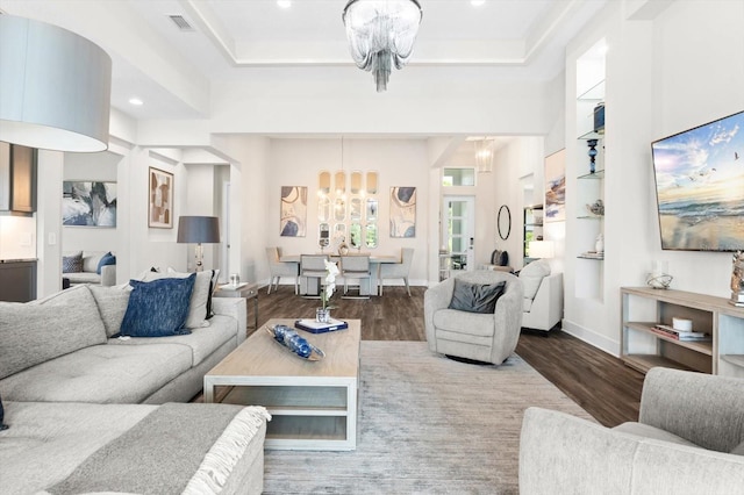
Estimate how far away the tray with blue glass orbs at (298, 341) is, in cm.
229.5
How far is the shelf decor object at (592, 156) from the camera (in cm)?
426.6
